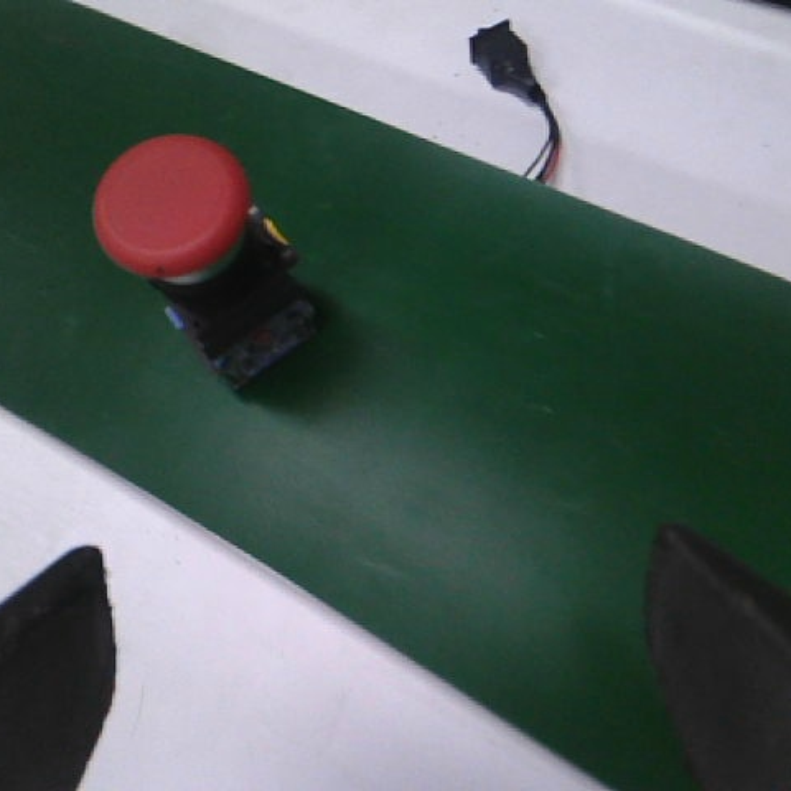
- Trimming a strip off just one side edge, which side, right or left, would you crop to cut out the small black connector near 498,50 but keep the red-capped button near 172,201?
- right
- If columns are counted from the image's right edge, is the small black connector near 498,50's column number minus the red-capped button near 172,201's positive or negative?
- negative
